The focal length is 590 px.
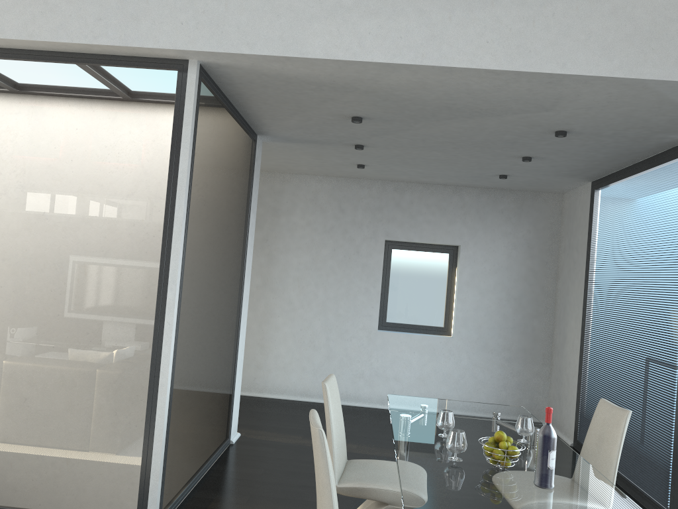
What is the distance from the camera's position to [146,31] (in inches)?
128

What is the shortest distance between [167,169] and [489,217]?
4548 mm

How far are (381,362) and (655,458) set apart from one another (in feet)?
10.6

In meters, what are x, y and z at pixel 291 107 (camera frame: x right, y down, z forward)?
(-0.34, -1.05, 4.21)

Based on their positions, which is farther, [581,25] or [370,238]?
[370,238]

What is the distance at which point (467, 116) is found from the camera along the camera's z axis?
4070 millimetres

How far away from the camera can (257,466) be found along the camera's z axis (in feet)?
15.0

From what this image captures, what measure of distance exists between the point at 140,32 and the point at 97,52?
0.33 meters

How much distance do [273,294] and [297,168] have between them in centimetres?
154

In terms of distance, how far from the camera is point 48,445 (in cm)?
335

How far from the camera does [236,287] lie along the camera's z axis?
485 cm

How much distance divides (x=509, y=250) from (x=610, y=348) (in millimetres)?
1953

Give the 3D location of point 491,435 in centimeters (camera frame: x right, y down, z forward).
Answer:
(83, 99, 320)

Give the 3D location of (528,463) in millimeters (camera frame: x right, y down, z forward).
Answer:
(883, 976, 2744)

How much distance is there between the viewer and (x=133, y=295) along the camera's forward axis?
3.35 m

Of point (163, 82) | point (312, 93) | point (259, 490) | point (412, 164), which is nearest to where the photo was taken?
point (163, 82)

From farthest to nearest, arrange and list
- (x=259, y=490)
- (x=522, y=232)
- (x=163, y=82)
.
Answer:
(x=522, y=232), (x=259, y=490), (x=163, y=82)

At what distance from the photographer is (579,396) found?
232 inches

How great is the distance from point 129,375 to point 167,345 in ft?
0.92

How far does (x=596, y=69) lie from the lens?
310 cm

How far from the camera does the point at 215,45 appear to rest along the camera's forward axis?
322cm

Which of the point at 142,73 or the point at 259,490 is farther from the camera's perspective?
the point at 259,490
